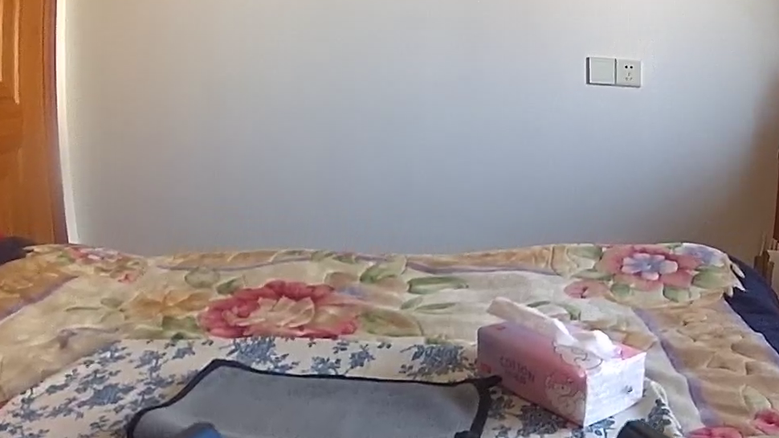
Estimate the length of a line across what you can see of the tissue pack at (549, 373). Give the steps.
Actual span ≈ 17.1 cm
Edge pixels: (477, 359), (642, 393)
Span in pixels = sqrt((642 - 477)^2 + (393 - 359)^2) = 168 px
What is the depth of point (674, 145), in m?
1.69
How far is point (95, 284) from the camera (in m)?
0.96
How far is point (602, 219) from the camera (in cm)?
177.4
